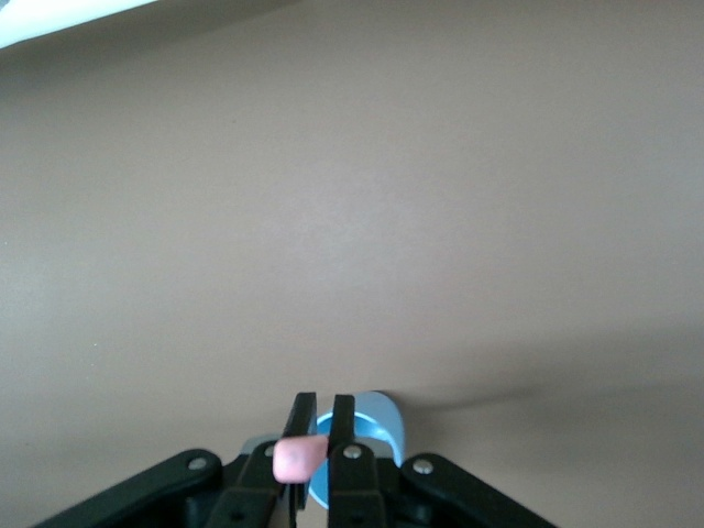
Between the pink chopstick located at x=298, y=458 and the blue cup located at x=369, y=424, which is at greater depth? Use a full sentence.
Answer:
Comparing the blue cup located at x=369, y=424 and the pink chopstick located at x=298, y=458, the more distant object is the blue cup.
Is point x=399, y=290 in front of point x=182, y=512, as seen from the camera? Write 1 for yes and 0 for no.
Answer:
0
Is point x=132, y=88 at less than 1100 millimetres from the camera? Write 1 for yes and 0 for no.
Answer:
1
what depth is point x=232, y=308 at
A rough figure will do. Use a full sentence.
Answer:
The depth of point x=232, y=308 is 451 millimetres.
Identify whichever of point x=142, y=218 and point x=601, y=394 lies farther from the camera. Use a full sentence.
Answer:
Looking at point x=142, y=218 and point x=601, y=394, the one further back is point x=142, y=218.
